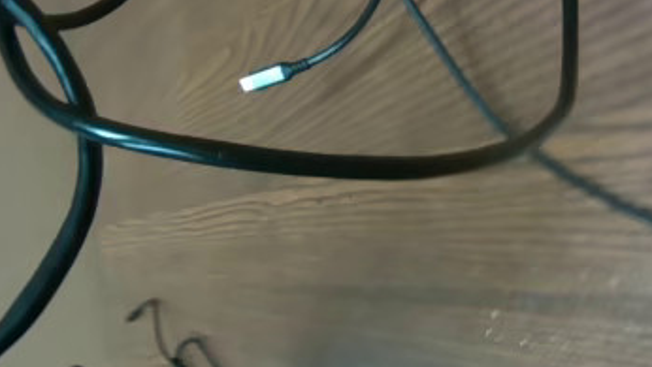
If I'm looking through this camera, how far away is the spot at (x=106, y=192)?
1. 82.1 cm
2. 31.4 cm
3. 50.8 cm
1

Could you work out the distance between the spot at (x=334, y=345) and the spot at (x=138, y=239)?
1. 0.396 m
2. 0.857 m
1

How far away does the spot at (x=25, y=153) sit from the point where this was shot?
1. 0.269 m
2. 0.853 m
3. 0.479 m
2

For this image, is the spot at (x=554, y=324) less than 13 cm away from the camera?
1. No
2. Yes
1

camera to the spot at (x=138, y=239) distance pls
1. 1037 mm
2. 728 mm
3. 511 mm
2

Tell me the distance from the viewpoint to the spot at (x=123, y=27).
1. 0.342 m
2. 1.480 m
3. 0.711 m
3

